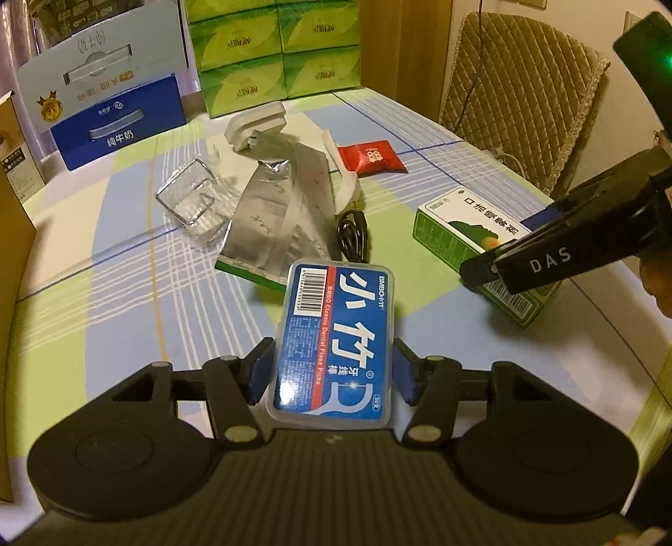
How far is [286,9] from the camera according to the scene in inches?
13.40

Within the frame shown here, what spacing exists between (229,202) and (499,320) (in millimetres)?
235

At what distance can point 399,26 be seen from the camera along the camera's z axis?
64.3 cm

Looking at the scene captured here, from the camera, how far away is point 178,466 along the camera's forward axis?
45mm

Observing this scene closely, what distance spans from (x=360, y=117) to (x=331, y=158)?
0.407 feet

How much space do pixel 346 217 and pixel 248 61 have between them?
0.337 meters

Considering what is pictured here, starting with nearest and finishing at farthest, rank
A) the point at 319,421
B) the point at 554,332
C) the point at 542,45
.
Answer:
the point at 319,421, the point at 554,332, the point at 542,45

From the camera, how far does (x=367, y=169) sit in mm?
297

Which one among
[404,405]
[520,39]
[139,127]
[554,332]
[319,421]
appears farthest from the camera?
[520,39]

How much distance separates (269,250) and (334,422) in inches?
4.22

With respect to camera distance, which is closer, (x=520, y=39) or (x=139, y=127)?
(x=139, y=127)

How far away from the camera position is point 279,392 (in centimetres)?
12.3

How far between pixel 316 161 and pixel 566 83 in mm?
635

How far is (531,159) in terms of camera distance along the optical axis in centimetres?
61.8

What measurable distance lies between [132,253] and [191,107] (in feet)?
1.183

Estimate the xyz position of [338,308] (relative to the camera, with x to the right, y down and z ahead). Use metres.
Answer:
(0.002, 0.019, 0.143)

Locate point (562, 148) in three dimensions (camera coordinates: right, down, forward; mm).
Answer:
(516, -269, 531)

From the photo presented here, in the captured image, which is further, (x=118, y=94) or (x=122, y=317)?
(x=118, y=94)

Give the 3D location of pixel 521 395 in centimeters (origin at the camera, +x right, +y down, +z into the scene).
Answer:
(5.6, 3.8, 7.5)

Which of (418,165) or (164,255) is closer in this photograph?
(164,255)

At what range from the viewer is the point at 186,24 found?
307 millimetres

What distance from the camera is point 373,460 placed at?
5.3cm

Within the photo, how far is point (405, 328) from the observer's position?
188 millimetres
